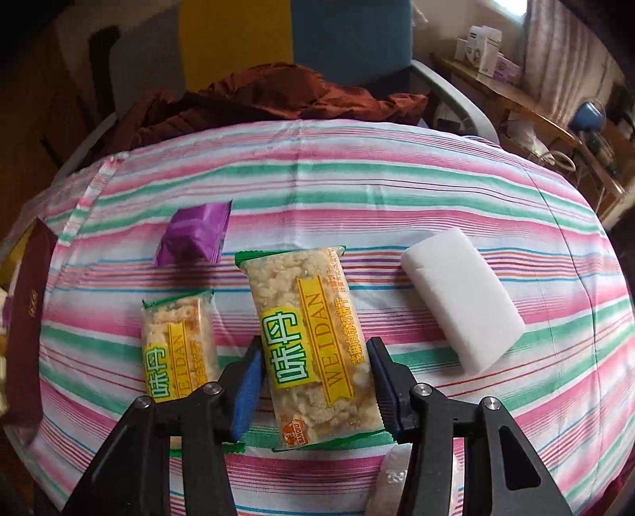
range offset the surface at (196, 193) behind the surface at (216, 267)	0.038 m
the surface at (243, 235) range from camera	0.190 m
the surface at (479, 199) distance from viewpoint	0.206 m
direct distance the surface at (192, 231)–the surface at (193, 371)	0.096 m
